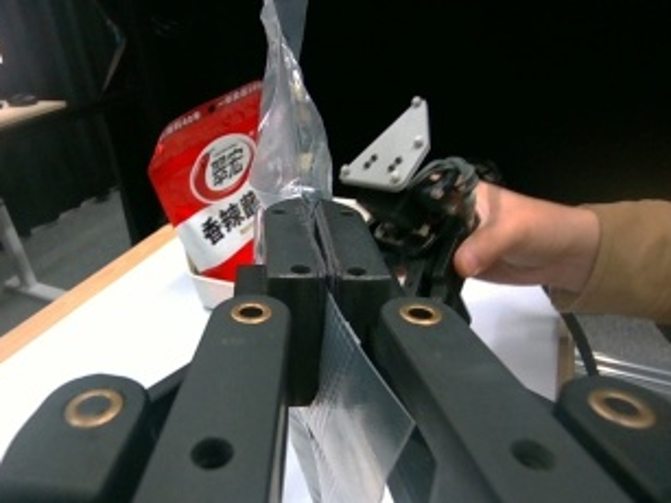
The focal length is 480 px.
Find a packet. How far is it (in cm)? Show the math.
Position in the image: (206, 143)
Opposite edges: (200, 273), (206, 103)
Size in the image = √((206 − 200)² + (273 − 103)²) = 170 px
Actual size ≈ 17.0 cm
Depth = focal length × actual size / size in the image = 480 × 17.0 / 170 = 48.0 cm
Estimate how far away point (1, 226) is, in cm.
174.6
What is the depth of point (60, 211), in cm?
251.9
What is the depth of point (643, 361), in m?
1.229
